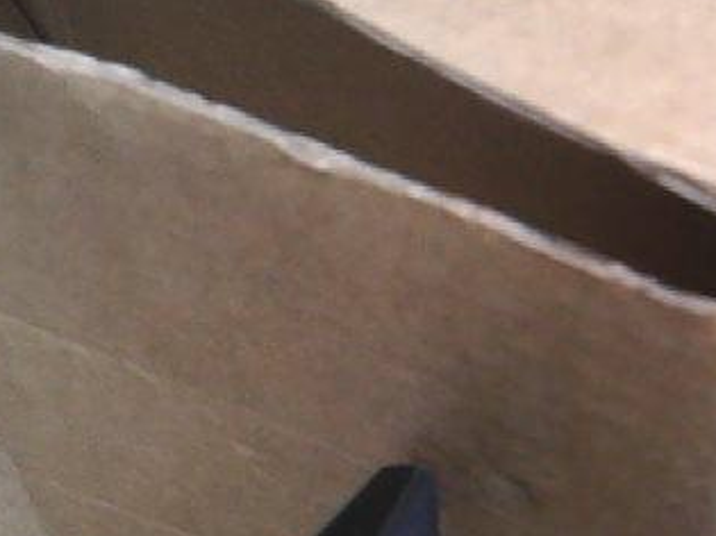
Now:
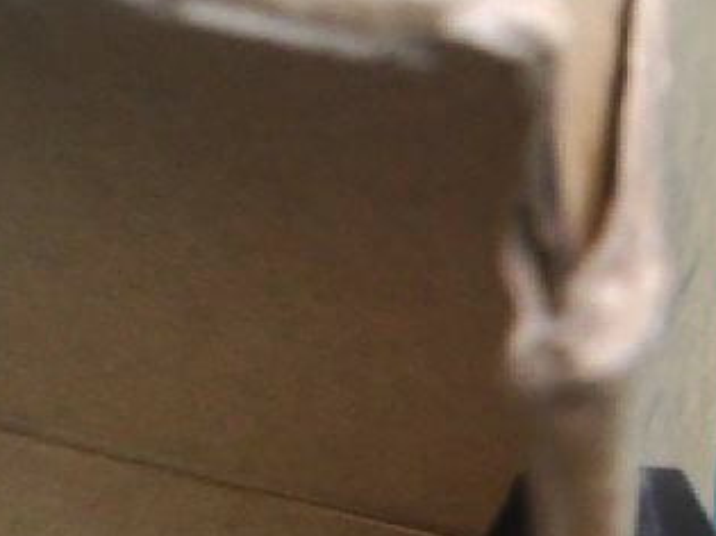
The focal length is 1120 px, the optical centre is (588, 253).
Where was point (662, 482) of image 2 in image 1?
on the gripper
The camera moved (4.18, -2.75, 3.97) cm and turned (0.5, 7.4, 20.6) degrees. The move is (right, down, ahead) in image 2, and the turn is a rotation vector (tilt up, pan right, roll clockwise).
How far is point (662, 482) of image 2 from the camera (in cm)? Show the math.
Same point in image 1: it moves with the camera, so can't triangulate
Depth by eye: about 11.4 cm
